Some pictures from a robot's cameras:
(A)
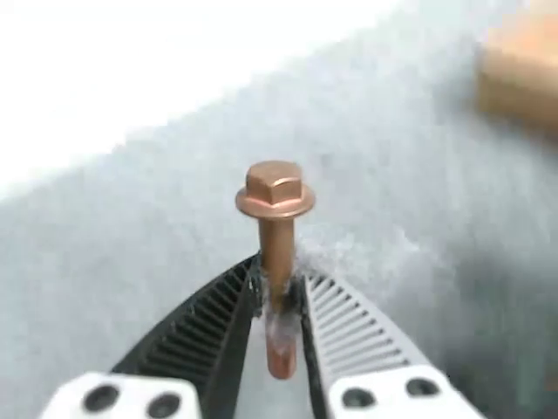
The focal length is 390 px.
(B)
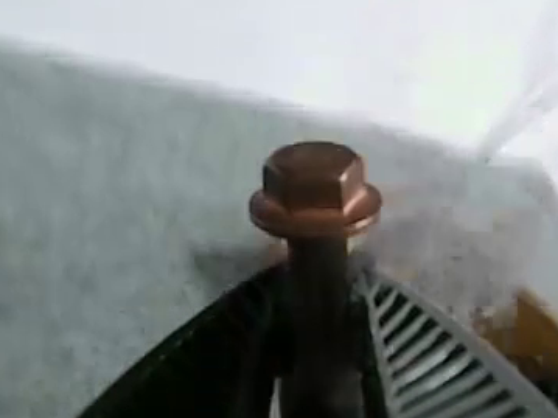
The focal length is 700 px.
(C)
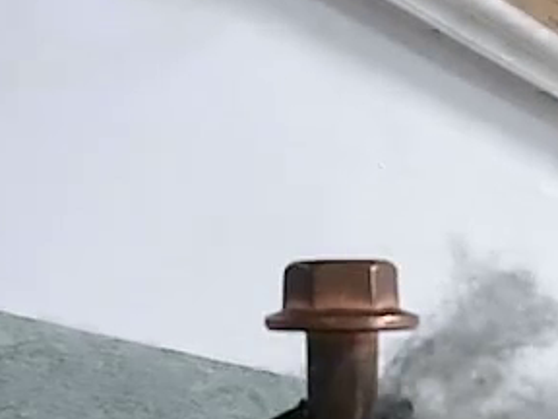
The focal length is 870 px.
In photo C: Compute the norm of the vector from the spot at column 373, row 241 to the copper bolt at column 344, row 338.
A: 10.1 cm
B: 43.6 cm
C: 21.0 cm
B

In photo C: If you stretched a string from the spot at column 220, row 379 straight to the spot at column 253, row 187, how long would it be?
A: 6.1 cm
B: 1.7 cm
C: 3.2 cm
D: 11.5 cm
D

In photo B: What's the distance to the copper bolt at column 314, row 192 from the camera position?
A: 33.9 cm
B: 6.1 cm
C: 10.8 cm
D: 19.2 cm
C

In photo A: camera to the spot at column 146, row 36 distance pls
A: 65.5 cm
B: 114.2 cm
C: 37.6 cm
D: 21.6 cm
C

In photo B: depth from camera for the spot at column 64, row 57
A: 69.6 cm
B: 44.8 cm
B

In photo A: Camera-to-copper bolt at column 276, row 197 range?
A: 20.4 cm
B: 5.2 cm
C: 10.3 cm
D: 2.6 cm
C

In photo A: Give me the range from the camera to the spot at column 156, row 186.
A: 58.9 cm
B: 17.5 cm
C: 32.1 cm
C

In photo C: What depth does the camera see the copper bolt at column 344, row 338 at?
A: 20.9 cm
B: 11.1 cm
B

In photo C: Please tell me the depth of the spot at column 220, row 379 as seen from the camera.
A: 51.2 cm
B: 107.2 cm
A

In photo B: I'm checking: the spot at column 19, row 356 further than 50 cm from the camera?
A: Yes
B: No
B

